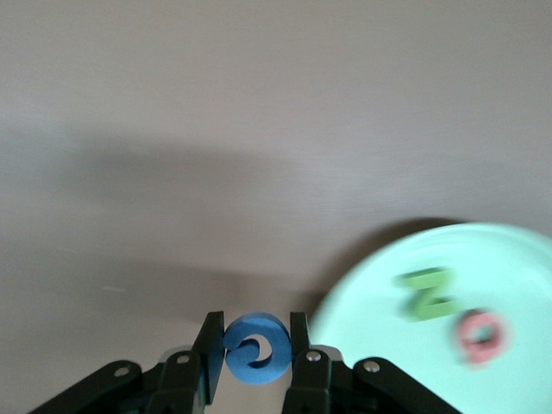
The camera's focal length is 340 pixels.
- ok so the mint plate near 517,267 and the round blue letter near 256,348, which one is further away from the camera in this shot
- The mint plate
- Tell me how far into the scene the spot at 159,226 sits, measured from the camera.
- Approx. 20.4 cm
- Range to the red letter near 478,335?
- Approx. 21.8 cm
